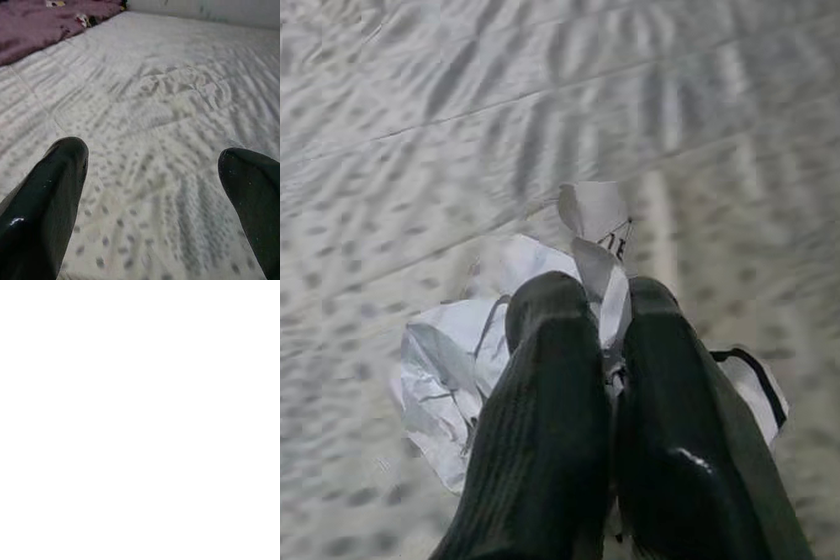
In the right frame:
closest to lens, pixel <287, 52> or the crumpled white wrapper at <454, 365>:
the crumpled white wrapper at <454, 365>
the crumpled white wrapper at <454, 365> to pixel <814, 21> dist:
508 mm
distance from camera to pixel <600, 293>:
84 mm
